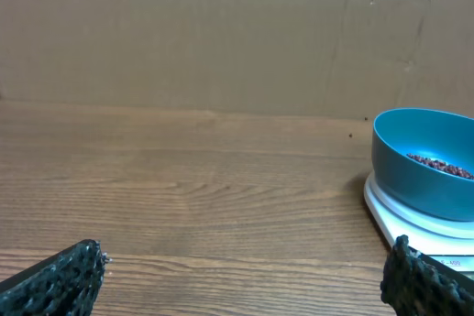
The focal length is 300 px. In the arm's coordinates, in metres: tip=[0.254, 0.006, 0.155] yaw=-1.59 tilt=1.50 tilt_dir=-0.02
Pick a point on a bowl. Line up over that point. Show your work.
Bowl: pixel (454, 165)
Spot straight below the gripper: below the image
Error right in the image ≈ 0.275 m
Error up in the image ≈ 0.259 m
Image right, in the arm's axes = (cos(yaw), sin(yaw)) = (cos(-1.59), sin(-1.59)) = (-0.019, -1.000)
Image up, in the arm's axes = (-sin(yaw), cos(yaw)) = (1.000, -0.019)
Move = error right × image right + error up × image up = 0.275 × (-0.019, -1.000) + 0.259 × (1.000, -0.019) = (0.254, -0.280) m
New position = tip + move = (0.254, 0.006) + (0.254, -0.280) = (0.508, -0.274) m
Length of the move = √(0.254² + (-0.280)²) = 0.378 m
Lined up before the move (within 0.02 m)? 0.378 ≥ 0.02, so no
